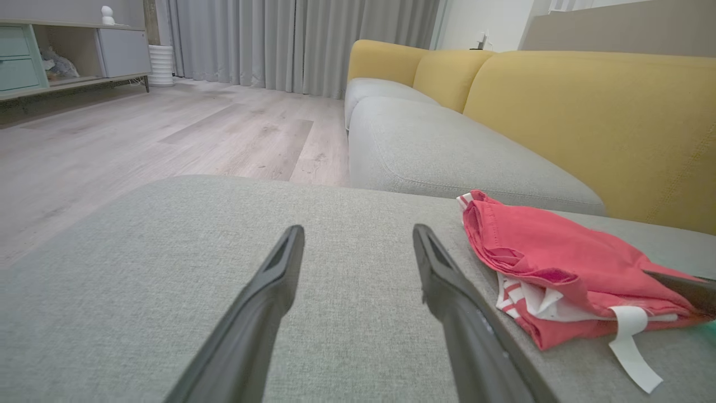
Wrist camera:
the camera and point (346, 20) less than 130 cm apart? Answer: No
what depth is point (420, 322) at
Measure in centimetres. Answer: Around 19 cm.
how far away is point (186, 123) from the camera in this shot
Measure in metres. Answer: I'd say 1.68 m.
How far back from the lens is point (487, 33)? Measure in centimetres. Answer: Point (487, 33) sits about 192 cm away.
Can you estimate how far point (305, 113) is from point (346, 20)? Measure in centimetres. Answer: Around 145 cm, point to point.
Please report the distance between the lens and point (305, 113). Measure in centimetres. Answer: 239 cm or so.
